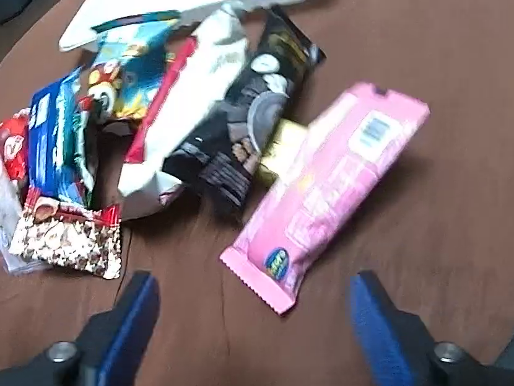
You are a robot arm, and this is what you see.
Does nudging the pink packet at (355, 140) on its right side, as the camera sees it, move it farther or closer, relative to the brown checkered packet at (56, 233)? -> Closer.
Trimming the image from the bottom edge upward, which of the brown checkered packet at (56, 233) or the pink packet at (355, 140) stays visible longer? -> The pink packet.
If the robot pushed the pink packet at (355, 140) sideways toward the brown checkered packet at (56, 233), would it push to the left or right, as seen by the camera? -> Left.
